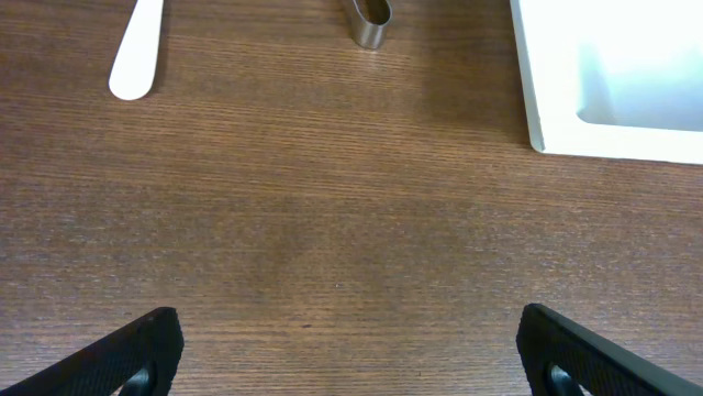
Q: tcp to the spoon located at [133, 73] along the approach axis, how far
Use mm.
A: The spoon located at [133, 73]: 134 millimeters.
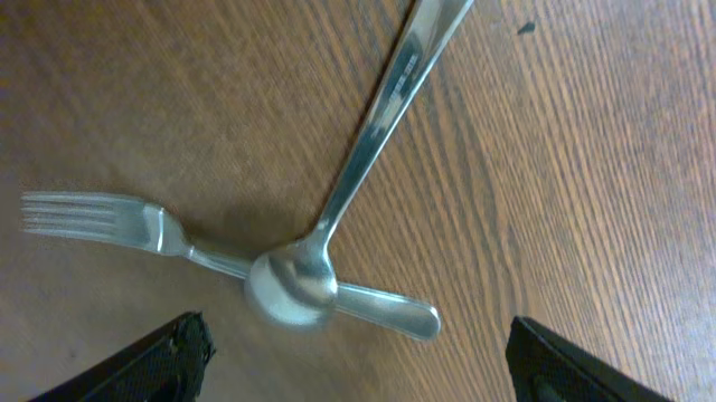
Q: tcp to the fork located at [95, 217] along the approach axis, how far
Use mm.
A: The fork located at [95, 217]: 85 millimeters.
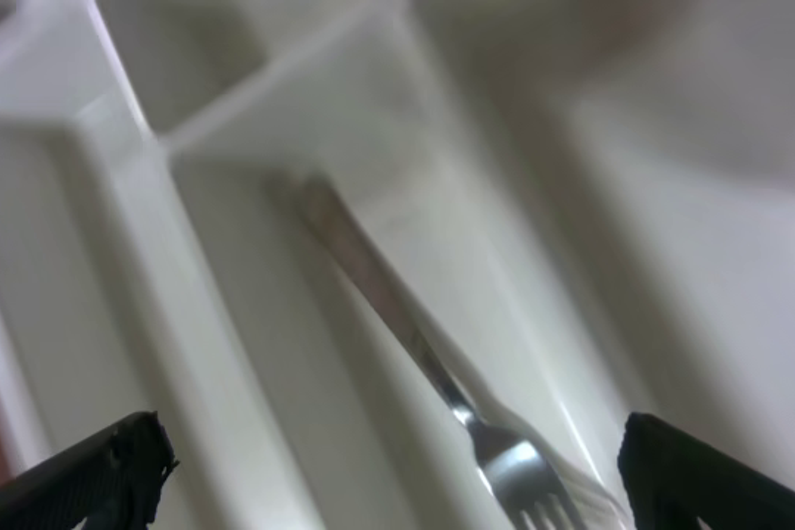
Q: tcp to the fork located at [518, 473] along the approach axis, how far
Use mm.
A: The fork located at [518, 473]: 62 millimeters.
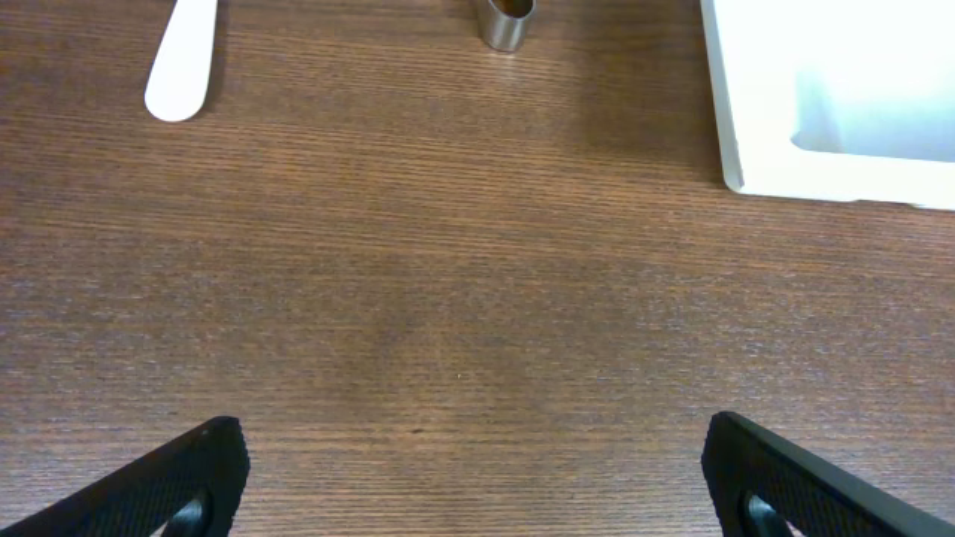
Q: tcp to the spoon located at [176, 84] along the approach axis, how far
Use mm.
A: The spoon located at [176, 84]: 134 millimeters.
